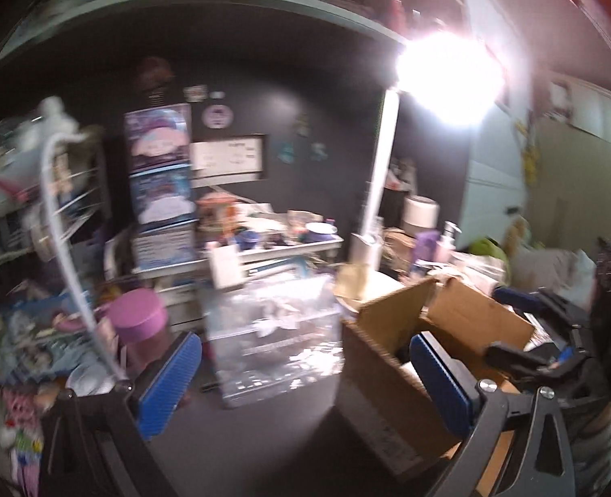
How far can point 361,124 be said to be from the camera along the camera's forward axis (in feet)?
1.879

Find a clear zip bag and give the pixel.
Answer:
[275, 335]

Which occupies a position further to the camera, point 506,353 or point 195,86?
point 195,86

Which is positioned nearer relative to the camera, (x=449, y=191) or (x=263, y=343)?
(x=263, y=343)

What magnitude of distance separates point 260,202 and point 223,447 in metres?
0.468

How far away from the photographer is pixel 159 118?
0.259 meters

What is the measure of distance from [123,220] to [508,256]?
5.880 ft

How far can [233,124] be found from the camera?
0.440 m

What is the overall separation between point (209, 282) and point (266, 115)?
357 mm

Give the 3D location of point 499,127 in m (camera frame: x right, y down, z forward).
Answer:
(1.116, -0.717, 0.973)

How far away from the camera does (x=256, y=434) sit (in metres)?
0.247

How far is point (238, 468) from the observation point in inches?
7.77

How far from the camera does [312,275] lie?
0.423m

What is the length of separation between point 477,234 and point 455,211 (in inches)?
19.40

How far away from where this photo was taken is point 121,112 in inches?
12.29

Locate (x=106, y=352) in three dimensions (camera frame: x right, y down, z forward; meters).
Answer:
(-0.249, 0.125, 0.213)

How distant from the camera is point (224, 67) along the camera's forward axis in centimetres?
37.6

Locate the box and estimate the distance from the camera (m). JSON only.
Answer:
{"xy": [392, 376], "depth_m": 0.161}

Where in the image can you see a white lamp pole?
[378, 201]

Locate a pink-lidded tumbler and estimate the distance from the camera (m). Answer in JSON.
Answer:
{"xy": [139, 323], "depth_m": 0.196}

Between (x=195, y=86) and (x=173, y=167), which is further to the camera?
(x=195, y=86)
